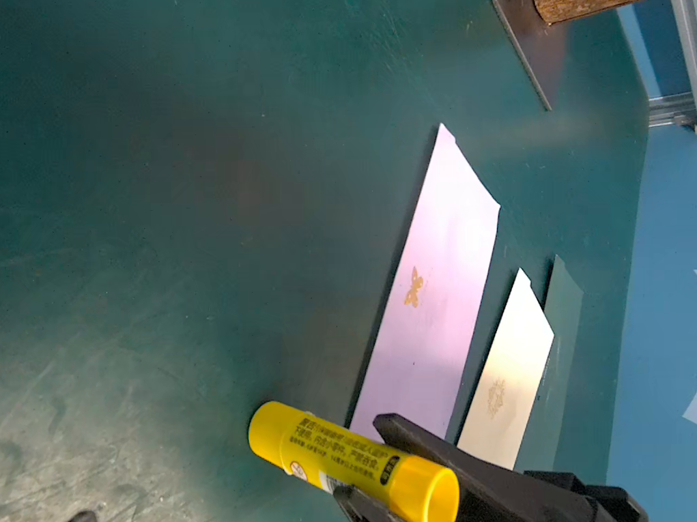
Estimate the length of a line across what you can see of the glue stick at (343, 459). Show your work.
Actual span ≈ 9.6 cm
Edge pixels: (252, 416), (457, 513)
Span in pixels = √((457 − 252)² + (513 − 416)²) = 227 px
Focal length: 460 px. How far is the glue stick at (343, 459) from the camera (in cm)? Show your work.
Depth = focal length × actual span / span in pixels = 460 × 9.6 / 227 = 19.5 cm
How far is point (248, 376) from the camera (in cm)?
21.7
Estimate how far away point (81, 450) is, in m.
0.167
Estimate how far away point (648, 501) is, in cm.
64.2
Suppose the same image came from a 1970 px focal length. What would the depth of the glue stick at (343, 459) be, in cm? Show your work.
Depth = focal length × actual span / span in pixels = 1970 × 9.6 / 227 = 83.3 cm
